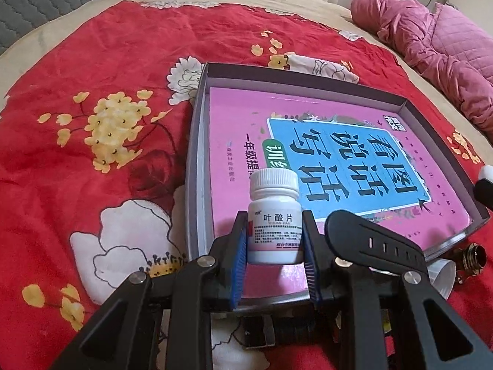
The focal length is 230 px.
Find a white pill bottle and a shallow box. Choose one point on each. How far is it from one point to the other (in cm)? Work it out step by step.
White pill bottle: pixel (275, 215), depth ≈ 10.0 cm
Shallow box: pixel (429, 137), depth ≈ 27.2 cm
Offset in the image plane ≈ 22.5 cm
Depth offset = 27.2 − 10.0 = 17.2 cm
Straight-line distance = √(offset in the image plane² + depth offset²) = √(22.5² + 17.2²) = 28.3 cm
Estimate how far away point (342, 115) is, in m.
0.269
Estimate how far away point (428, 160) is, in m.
0.259
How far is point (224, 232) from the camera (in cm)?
13.3
